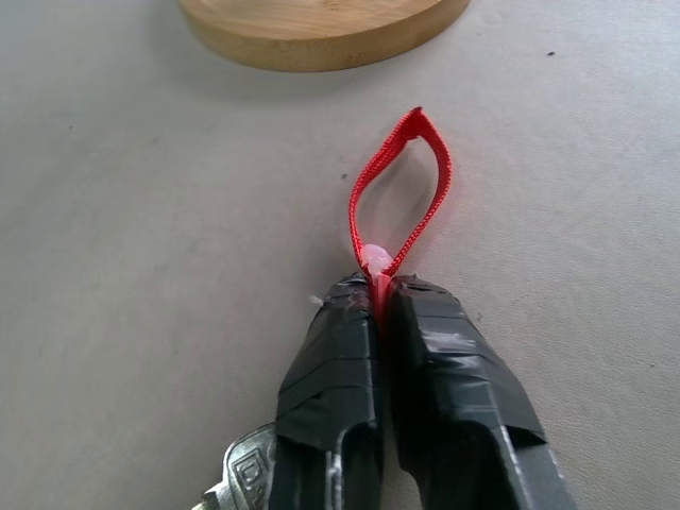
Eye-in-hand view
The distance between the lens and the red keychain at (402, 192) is 4.7 inches.
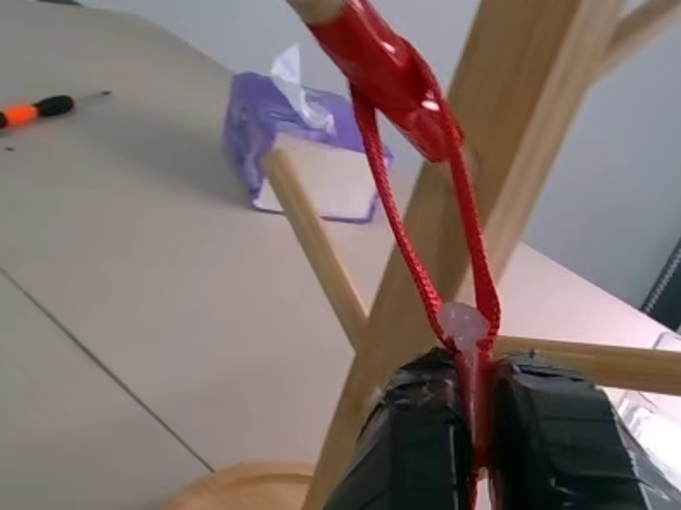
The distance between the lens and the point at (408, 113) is 4.2 inches.
